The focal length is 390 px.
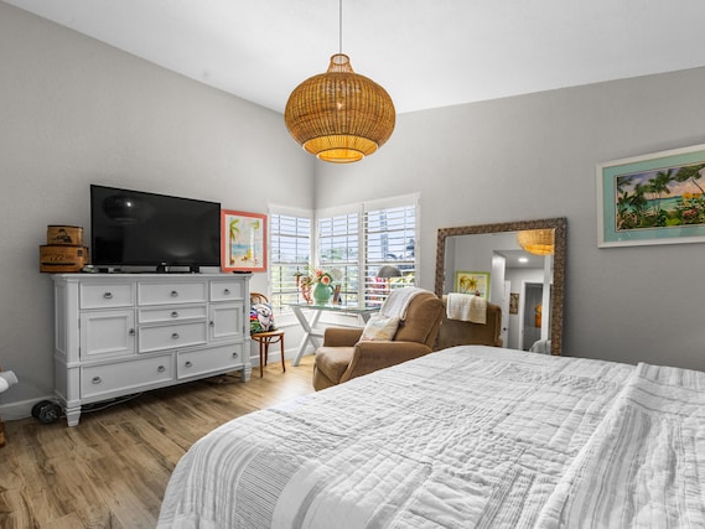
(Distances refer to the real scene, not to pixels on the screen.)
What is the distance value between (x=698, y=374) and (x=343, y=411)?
1.67 m

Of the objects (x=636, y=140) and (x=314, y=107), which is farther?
(x=636, y=140)

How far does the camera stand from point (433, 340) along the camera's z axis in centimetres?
314

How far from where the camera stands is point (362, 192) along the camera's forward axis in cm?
472

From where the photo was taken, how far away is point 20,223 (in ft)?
9.87

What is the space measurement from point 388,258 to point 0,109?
11.7 ft

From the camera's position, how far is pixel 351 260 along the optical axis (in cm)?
487

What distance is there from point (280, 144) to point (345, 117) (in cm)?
303

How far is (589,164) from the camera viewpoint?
312 cm

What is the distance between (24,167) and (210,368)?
214cm

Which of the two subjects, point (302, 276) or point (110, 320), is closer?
point (110, 320)

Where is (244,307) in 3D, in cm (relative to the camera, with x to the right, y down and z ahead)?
(-107, 43, 391)

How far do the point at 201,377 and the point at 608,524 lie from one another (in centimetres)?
340

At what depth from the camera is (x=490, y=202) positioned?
3690 mm

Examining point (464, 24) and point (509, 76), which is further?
point (509, 76)

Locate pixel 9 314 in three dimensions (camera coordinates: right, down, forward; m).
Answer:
(-2.56, 0.37, 2.97)

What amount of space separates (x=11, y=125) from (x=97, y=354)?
5.97 ft

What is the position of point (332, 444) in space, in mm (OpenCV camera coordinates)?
(-54, 499, 1078)

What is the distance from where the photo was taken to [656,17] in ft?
7.73

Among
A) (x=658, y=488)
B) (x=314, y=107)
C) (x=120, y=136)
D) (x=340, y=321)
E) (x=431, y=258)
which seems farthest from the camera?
(x=340, y=321)

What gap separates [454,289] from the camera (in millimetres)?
3885

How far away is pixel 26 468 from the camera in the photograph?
2234 mm

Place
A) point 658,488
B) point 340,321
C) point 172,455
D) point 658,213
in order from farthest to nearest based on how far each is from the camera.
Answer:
1. point 340,321
2. point 658,213
3. point 172,455
4. point 658,488
